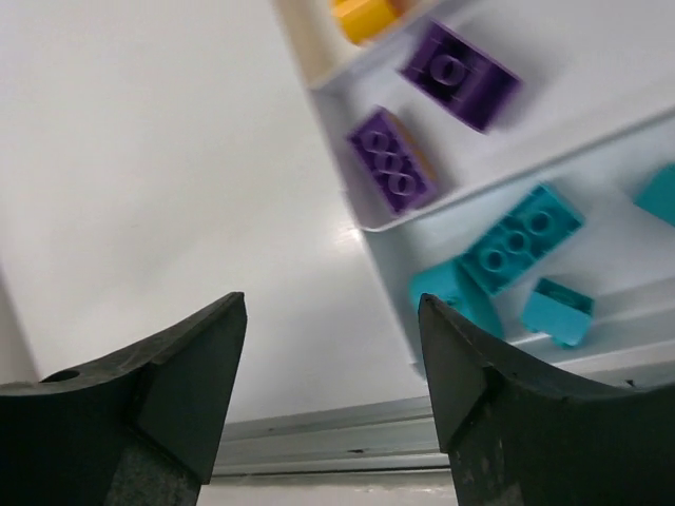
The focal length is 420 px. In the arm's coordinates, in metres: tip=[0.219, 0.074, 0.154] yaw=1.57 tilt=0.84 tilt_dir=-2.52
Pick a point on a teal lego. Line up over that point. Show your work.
Teal lego: pixel (556, 311)
Going straight down, the gripper lands at: (462, 239)
Offset right in the image ~ 0.062 m
Offset up in the image ~ -0.026 m
Image right, in the arm's axes = (cos(yaw), sin(yaw)) = (cos(1.57), sin(1.57)) = (0.001, 1.000)
Image up, in the arm's axes = (-sin(yaw), cos(yaw)) = (-1.000, 0.001)
Move = offset right * image right + offset up * image up = 0.062 * (0.001, 1.000) + (-0.026) * (-1.000, 0.001) = (0.026, 0.062) m
New position = tip + move = (0.219, 0.074) + (0.026, 0.062) = (0.245, 0.136) m
Distance to move = sqrt(0.026**2 + 0.062**2) = 0.067 m
Lined up already (within 0.02 m)? 0.067 >= 0.02, so no
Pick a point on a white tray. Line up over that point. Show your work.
White tray: pixel (594, 60)
Going straight down, the gripper lands at: (462, 239)
Offset right in the image ~ 0.063 m
Offset up in the image ~ 0.101 m
Image right, in the arm's axes = (cos(yaw), sin(yaw)) = (cos(1.57), sin(1.57)) = (0.001, 1.000)
Image up, in the arm's axes = (-sin(yaw), cos(yaw)) = (-1.000, 0.001)
Move = offset right * image right + offset up * image up = 0.063 * (0.001, 1.000) + 0.101 * (-1.000, 0.001) = (-0.101, 0.063) m
New position = tip + move = (0.219, 0.074) + (-0.101, 0.063) = (0.118, 0.137) m
Distance to move = sqrt((-0.101)**2 + 0.063**2) = 0.119 m
Lined up already (within 0.02 m)? 0.119 >= 0.02, so no
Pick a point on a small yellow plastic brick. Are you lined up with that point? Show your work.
Small yellow plastic brick: pixel (364, 20)
Going straight down, the gripper lands at: (462, 239)
Offset right in the image ~ -0.054 m
Offset up in the image ~ 0.130 m
Image right, in the arm's axes = (cos(yaw), sin(yaw)) = (cos(1.57), sin(1.57)) = (0.001, 1.000)
Image up, in the arm's axes = (-sin(yaw), cos(yaw)) = (-1.000, 0.001)
Move = offset right * image right + offset up * image up = -0.054 * (0.001, 1.000) + 0.130 * (-1.000, 0.001) = (-0.130, -0.054) m
New position = tip + move = (0.219, 0.074) + (-0.130, -0.054) = (0.089, 0.020) m
Distance to move = sqrt((-0.130)**2 + (-0.054)**2) = 0.141 m
Lined up (within 0.02 m)? 0.141 >= 0.02, so no
